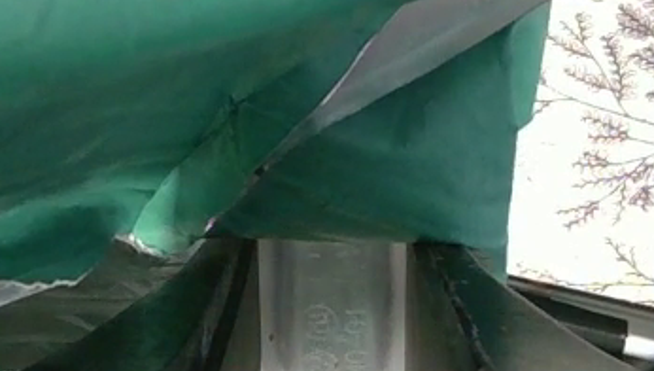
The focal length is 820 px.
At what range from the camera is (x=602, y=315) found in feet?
1.131

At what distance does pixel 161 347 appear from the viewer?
8.4 cm

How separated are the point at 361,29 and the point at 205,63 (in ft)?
0.053

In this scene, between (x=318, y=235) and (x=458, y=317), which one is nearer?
(x=458, y=317)

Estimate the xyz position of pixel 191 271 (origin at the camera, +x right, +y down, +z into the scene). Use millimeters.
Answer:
(-18, 11, 109)

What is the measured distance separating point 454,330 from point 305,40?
36 millimetres

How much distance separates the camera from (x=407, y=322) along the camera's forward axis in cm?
12.7

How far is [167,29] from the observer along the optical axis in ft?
0.228

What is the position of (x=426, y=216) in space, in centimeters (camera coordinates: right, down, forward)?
(1.5, 0.4, 12.2)

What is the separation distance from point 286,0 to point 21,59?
0.023 meters

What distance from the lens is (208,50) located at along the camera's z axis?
2.85 inches

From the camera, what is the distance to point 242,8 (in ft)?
0.231

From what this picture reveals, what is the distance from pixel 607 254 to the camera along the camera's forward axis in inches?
13.07

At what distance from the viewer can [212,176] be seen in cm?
9.9

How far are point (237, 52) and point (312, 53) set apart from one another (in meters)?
0.010

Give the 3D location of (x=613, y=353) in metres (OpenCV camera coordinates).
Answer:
(0.121, 0.070, 0.349)

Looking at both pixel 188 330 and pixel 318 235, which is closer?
pixel 188 330

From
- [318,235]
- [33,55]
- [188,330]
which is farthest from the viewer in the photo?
[318,235]

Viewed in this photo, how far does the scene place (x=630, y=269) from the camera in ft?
1.088

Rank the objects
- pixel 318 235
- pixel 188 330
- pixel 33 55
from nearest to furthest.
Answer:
pixel 33 55 < pixel 188 330 < pixel 318 235

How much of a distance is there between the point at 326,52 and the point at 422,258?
0.043 m

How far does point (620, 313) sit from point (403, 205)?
0.824 ft
